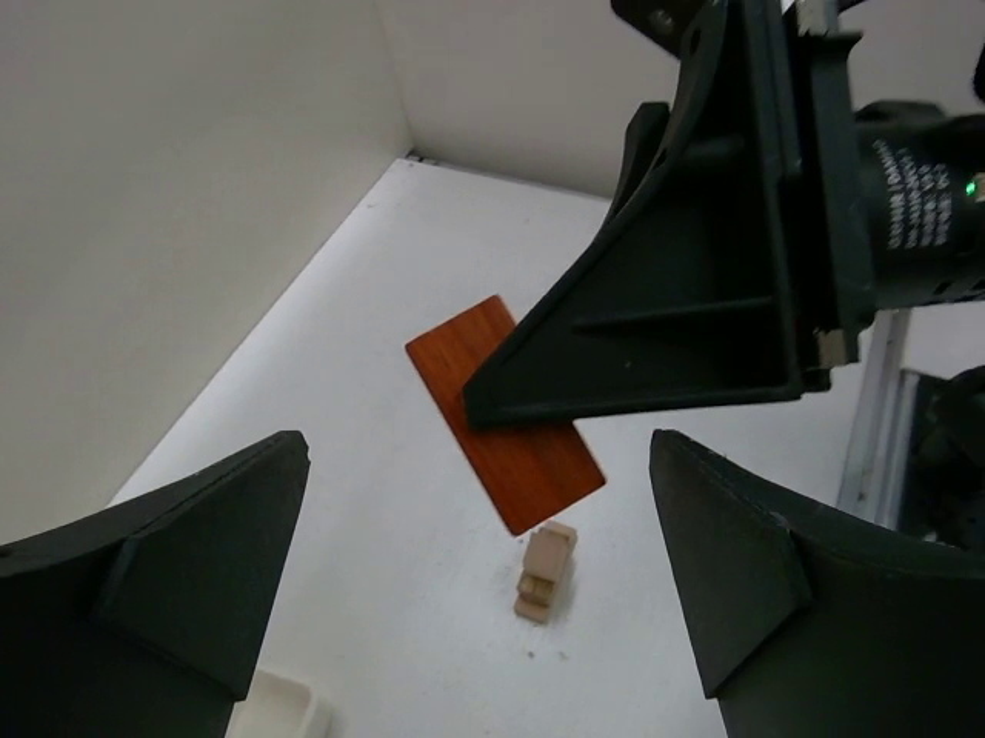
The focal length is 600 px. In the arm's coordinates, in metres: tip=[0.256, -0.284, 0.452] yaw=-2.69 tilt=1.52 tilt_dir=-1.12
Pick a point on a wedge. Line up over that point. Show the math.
Wedge: pixel (536, 474)
Spot straight below the gripper: (481, 469)
Error right in the picture ≈ 0.014 m
Error up in the picture ≈ -0.001 m
Picture right, in the arm's axes = (cos(yaw), sin(yaw)) = (cos(-2.69), sin(-2.69)) = (-0.900, -0.436)
Picture up, in the arm's axes = (-sin(yaw), cos(yaw)) = (0.436, -0.900)
Move = error right × picture right + error up × picture up = 0.014 × (-0.900, -0.436) + (-0.001) × (0.436, -0.900) = (-0.013, -0.005) m
Target = tip + move = (0.256, -0.284) + (-0.013, -0.005) = (0.243, -0.289) m
Length of the move = √((-0.013)² + (-0.005)²) = 0.014 m
Lined up already (within 0.02 m)? 0.014 < 0.02, so yes
